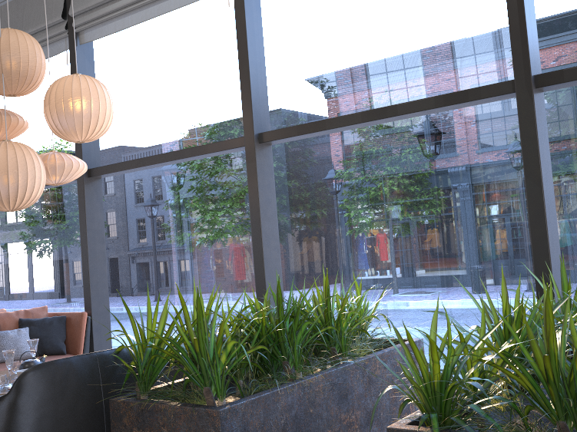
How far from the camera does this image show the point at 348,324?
3.80 metres

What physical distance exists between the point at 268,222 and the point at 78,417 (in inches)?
87.4

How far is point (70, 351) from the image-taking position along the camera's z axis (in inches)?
242

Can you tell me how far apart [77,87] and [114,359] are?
2.07m

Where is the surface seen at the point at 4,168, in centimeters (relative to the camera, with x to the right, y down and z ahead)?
(-182, -31, 444)

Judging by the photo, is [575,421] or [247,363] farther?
[247,363]

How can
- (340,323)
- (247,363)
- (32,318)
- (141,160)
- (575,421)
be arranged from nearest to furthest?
(575,421) → (247,363) → (340,323) → (141,160) → (32,318)

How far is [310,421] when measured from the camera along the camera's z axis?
325 centimetres

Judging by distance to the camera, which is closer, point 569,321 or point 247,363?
point 569,321

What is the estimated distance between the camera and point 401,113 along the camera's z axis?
4.35m

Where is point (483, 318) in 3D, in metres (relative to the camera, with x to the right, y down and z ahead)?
(0.76, 0.40, 2.64)

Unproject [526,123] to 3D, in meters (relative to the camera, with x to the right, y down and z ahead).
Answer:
(1.35, -0.53, 3.80)

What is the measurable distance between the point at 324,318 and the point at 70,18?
4248mm

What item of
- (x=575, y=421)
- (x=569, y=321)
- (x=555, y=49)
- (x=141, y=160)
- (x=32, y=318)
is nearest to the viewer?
(x=575, y=421)

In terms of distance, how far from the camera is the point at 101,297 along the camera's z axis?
6.35 m

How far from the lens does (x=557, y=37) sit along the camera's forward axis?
2001cm

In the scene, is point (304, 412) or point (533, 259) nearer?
point (304, 412)

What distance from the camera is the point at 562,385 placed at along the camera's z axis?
2119 millimetres

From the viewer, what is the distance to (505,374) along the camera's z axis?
7.30 ft

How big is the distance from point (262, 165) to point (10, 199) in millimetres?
1737

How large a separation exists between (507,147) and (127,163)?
56.8 feet

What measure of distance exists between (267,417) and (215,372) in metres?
0.37

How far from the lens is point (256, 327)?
134 inches
